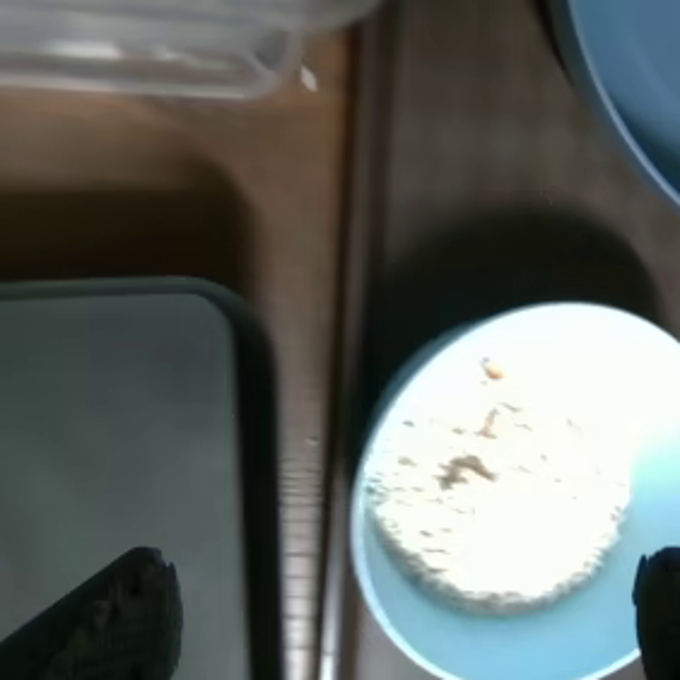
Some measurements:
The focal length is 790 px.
depth at the rice located at x=497, y=483 - 26cm
true width of the rice located at x=497, y=483 - 8cm
